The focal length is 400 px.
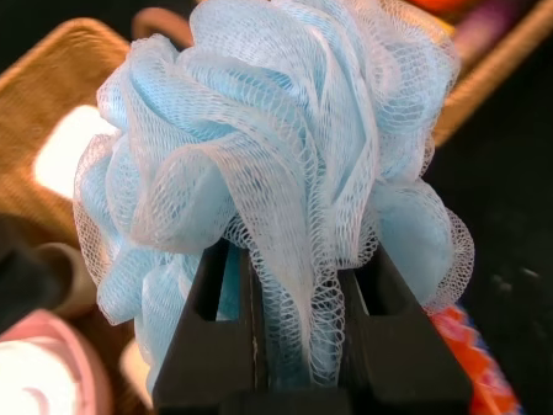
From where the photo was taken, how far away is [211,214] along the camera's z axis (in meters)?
0.094

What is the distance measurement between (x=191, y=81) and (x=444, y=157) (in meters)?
0.280

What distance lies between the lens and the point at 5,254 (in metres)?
0.241

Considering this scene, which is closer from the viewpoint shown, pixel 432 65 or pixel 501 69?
pixel 432 65

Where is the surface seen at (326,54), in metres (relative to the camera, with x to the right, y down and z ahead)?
(0.011, -0.035, 0.093)

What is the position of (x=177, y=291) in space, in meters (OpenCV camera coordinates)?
(-0.027, 0.023, 0.109)

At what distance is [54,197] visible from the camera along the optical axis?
0.344 metres

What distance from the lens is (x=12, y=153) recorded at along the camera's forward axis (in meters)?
0.359

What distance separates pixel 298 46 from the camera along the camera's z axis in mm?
93

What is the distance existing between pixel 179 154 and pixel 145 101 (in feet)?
0.072

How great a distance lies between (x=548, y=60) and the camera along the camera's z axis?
34.9 centimetres

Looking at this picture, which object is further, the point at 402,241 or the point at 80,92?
the point at 80,92

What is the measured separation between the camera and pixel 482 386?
24.9cm

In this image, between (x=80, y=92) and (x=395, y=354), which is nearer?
(x=395, y=354)

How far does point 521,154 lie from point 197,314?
1.070 ft

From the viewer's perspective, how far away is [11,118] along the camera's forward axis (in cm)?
34.4
